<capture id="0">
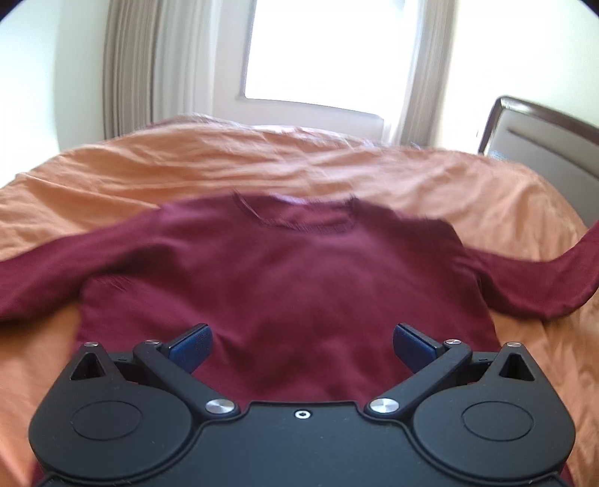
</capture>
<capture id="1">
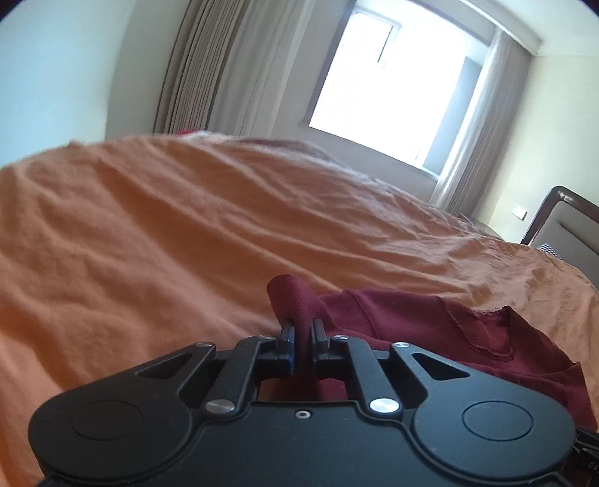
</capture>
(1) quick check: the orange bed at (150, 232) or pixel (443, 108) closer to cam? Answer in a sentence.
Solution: Pretty sure it's the orange bed at (150, 232).
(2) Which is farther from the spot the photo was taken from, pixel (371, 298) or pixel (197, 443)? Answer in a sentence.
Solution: It would be pixel (371, 298).
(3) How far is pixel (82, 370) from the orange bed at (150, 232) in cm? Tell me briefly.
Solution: ~15.1 cm
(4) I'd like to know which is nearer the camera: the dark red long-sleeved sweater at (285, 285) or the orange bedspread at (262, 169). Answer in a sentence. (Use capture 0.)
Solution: The dark red long-sleeved sweater is closer to the camera.
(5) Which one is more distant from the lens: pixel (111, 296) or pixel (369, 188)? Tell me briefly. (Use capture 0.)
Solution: Looks like pixel (369, 188).
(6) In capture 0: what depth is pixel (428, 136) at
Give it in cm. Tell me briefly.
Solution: Depth: 248.3 cm.
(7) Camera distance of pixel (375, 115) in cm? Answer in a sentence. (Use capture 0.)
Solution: The camera is 246.5 cm from pixel (375, 115).
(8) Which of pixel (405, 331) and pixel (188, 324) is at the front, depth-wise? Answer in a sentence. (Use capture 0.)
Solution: I'd say pixel (405, 331).
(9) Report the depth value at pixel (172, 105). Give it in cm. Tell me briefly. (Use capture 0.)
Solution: Approximately 212.3 cm.
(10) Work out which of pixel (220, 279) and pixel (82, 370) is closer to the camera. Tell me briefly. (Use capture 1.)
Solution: Closer: pixel (82, 370)
